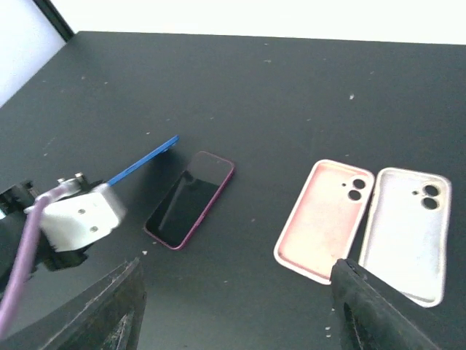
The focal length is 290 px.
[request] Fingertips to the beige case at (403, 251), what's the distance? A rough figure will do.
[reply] 28 cm
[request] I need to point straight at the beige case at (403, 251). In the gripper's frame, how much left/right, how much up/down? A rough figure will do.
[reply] Right: 18 cm, down: 13 cm
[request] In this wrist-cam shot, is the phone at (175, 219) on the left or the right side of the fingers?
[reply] Left
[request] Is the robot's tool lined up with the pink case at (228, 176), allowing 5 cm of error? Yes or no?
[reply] No
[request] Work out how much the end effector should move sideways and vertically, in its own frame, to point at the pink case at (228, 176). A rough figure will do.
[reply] Left: 1 cm, down: 11 cm
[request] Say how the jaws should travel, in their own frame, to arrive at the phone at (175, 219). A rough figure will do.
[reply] Left: 8 cm, down: 15 cm, forward: 26 cm
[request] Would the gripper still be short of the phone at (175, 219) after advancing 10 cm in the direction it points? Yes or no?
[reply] Yes
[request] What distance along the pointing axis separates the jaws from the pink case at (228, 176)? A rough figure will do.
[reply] 29 cm
